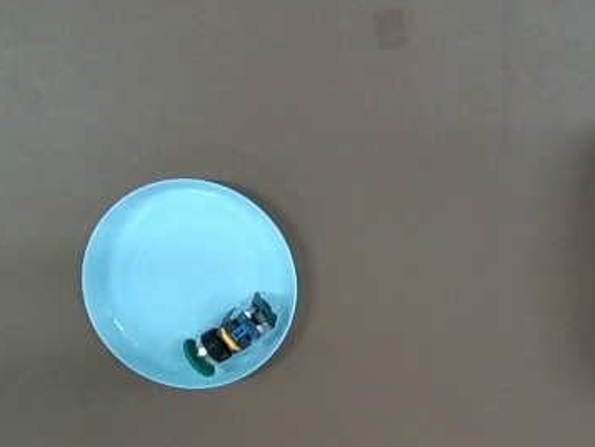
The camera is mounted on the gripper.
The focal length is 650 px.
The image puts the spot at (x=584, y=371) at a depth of 557mm.
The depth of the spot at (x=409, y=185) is 552mm.
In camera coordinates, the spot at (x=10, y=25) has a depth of 568mm.
